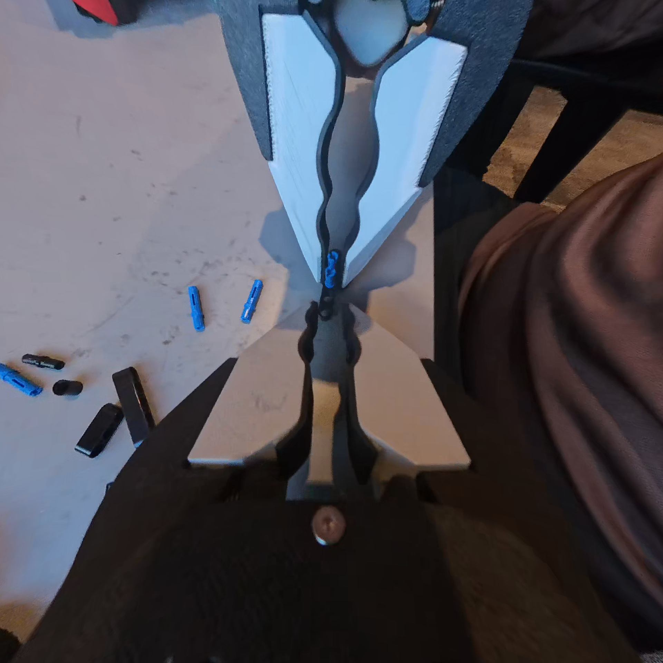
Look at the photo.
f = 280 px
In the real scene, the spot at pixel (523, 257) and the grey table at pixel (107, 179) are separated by 29.0 centimeters, point to point.
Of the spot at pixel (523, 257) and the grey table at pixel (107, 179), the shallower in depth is the grey table at pixel (107, 179).
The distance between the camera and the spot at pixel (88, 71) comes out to 18.7 centimeters.
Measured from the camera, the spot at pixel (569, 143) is 31.2 centimeters away.
